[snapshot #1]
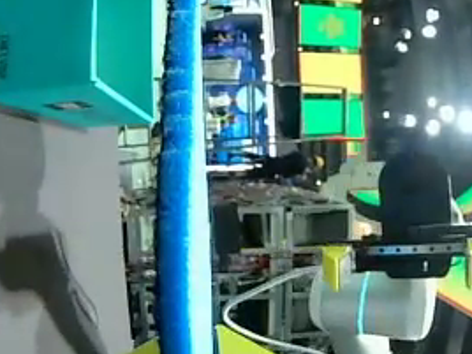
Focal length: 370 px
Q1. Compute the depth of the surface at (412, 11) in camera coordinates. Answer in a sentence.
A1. The surface at (412, 11) appears at a camera distance of 5.37 metres.

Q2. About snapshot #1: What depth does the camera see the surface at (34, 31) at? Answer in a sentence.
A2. From where the picture was taken, the surface at (34, 31) is about 0.33 metres away.

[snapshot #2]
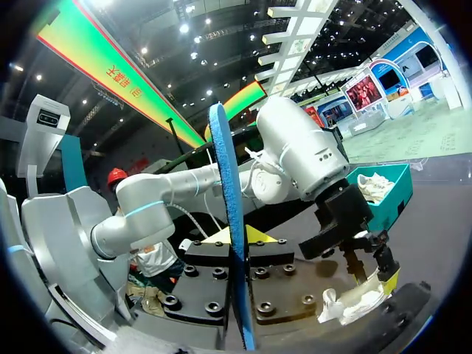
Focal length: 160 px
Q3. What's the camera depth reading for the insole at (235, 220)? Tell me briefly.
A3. The insole at (235, 220) sits 0.09 metres from the camera.

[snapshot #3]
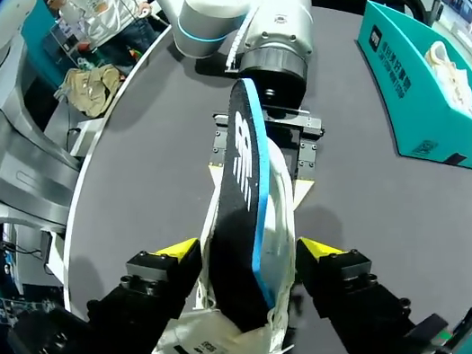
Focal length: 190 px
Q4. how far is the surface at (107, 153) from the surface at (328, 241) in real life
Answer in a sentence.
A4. The vector from the surface at (328, 241) to the surface at (107, 153) has a length of 0.44 metres.

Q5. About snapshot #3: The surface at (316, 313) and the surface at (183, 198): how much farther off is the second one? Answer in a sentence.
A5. The depth gap between the surface at (316, 313) and the farther surface at (183, 198) is 0.09 metres.

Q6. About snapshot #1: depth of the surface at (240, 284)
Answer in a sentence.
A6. The distance between the lens and the surface at (240, 284) is 2.48 metres.

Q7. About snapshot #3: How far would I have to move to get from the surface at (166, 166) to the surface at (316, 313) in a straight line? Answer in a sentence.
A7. The Euclidean distance from the surface at (166, 166) to the surface at (316, 313) measures 0.31 metres.

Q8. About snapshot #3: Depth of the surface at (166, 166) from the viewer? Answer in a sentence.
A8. The photo places the surface at (166, 166) at a depth of 0.30 metres.

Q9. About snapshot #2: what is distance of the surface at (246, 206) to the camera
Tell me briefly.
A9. The surface at (246, 206) is at a depth of 2.65 metres.

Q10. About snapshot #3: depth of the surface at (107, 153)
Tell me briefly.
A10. The depth of the surface at (107, 153) is 0.34 metres.

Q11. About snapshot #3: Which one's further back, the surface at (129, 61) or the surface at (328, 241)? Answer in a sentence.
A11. Of the surface at (129, 61) and the surface at (328, 241), the one sitting further away is the surface at (129, 61).

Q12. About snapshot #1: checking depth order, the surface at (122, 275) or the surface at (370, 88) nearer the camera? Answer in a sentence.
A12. From the camera's viewpoint, the closer of the surface at (122, 275) and the surface at (370, 88) is the surface at (122, 275).

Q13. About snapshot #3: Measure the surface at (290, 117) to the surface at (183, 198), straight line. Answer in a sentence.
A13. In the real scene, the surface at (290, 117) and the surface at (183, 198) are separated by 0.18 metres, point to point.

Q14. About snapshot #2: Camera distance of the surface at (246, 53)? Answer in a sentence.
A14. From where the picture was taken, the surface at (246, 53) is about 5.22 metres away.

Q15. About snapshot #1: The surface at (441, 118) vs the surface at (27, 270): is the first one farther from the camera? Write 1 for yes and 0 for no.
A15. 1

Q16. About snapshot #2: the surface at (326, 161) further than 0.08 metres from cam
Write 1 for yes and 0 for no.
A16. 1

